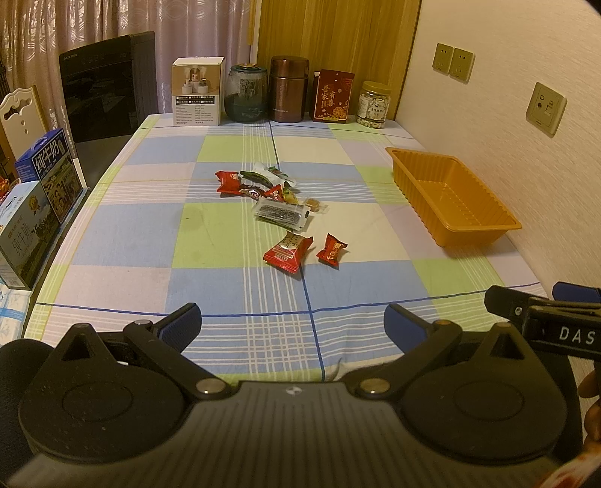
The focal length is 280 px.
Less than 13 inches between the lens and the white box at (x=197, y=92)? Reply YES or NO.
=> NO.
How far does the empty orange tray at (x=451, y=195) lie from the point of view of this shot (inches)? Number only.
=> 22.7
So how far is the black appliance at (x=105, y=86) from the brown canister at (x=287, y=90) (inches)? Number only.
=> 25.4
Guess how far the red packet box at (x=333, y=96) is from the lens. (Unit: inches) Number only.
=> 29.6
Of the black appliance at (x=105, y=86) and the small red candy at (x=331, y=250), which is a longer way from the camera?
=> black appliance
What's the distance from my viewpoint to the brown canister at (x=287, y=90) (inches)? Number only.
=> 28.3
depth from camera for the nut jar at (x=373, y=105)
(Unit: inches) Number only.
=> 30.7
What's the camera's distance to the spot at (x=268, y=301) (inches)? Number only.
=> 13.3
